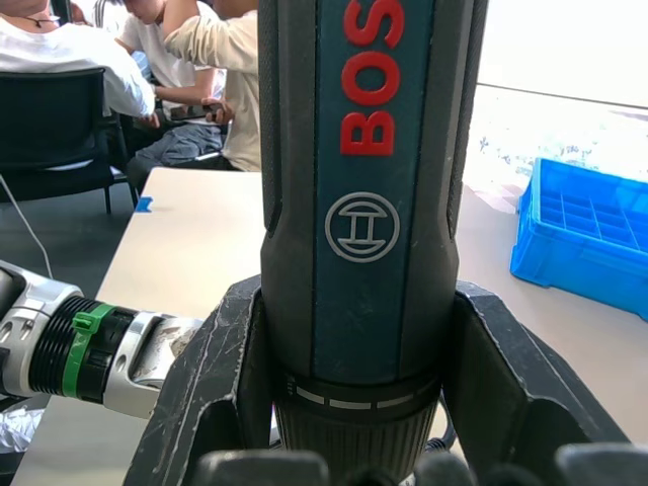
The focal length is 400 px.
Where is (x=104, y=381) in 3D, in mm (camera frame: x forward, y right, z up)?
(208, -117, -74)

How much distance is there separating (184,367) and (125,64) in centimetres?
135.3

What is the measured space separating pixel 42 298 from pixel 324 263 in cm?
22.9

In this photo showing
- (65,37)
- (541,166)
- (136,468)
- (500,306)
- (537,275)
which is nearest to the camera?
(136,468)

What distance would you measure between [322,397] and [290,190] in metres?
0.04

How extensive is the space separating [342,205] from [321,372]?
0.03 m

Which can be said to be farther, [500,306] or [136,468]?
[500,306]

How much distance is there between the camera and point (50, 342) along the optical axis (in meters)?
0.21

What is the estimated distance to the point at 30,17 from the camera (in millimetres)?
979

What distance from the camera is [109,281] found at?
1.266 ft

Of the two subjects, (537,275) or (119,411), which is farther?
(537,275)

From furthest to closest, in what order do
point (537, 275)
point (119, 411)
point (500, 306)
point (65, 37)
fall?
point (65, 37)
point (537, 275)
point (119, 411)
point (500, 306)

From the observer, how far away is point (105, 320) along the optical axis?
220 millimetres

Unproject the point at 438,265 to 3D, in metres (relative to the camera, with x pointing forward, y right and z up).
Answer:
(0.066, 0.019, -0.004)

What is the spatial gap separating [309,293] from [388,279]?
0.01 meters

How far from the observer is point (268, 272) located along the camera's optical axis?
0.230ft

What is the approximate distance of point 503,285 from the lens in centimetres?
46.9

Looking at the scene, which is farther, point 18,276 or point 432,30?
point 18,276

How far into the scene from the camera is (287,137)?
6.1cm

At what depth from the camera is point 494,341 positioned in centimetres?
6.3

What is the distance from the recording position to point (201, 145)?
149.5 centimetres

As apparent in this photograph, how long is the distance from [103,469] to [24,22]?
117.8cm

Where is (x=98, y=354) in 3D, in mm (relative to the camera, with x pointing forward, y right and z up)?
(211, -123, -60)
